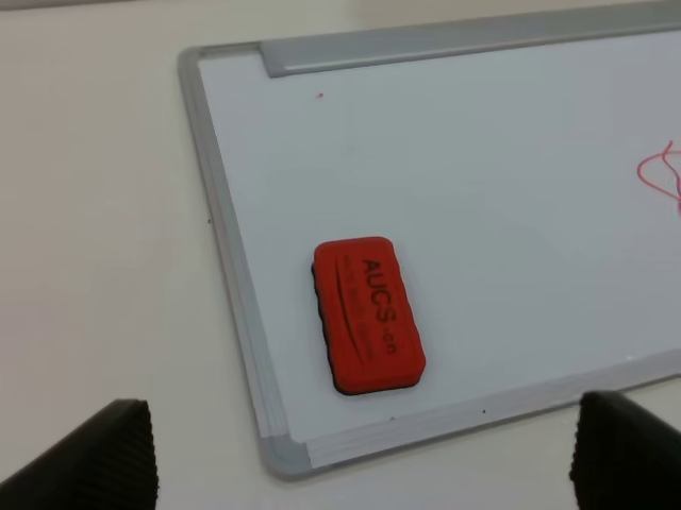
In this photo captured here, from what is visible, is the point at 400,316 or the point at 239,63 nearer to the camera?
the point at 400,316

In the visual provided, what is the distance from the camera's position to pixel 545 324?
0.459 m

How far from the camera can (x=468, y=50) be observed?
639 mm

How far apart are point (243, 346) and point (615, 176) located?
34.6 centimetres

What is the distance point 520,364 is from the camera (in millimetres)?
438

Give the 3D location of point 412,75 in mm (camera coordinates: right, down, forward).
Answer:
(69, -166, 615)

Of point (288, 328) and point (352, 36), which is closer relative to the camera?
point (288, 328)

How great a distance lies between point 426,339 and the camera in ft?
1.459

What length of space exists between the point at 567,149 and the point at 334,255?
0.251 m

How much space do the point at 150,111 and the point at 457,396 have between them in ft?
1.145

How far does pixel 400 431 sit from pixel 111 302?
0.212 meters

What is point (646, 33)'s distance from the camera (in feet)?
2.166

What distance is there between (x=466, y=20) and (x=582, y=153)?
198 millimetres

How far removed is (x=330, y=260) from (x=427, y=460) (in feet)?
0.475

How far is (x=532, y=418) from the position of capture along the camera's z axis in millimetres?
417

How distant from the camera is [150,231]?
1.578ft

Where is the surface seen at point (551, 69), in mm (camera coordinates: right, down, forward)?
(204, -174, 627)

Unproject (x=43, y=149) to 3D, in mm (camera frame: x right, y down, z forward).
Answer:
(-236, -81, 520)

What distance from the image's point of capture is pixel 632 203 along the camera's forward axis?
53.5 cm

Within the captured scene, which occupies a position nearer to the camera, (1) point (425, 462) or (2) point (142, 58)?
(1) point (425, 462)

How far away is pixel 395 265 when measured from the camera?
453mm
